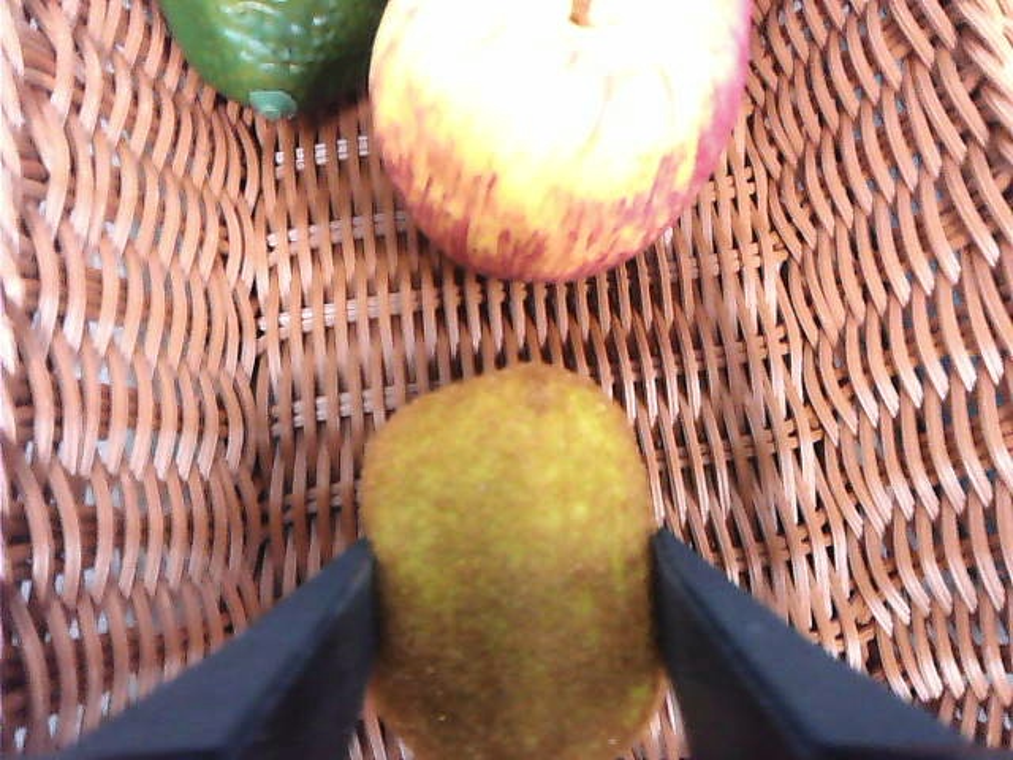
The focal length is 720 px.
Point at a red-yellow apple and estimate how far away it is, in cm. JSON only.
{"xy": [554, 129], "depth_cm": 11.7}
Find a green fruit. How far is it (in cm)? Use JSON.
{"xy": [271, 48], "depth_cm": 14.9}
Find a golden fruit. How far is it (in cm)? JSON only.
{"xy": [510, 554], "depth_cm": 11.0}
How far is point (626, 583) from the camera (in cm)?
11.3
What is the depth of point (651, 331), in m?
0.176
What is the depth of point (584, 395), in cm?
12.5
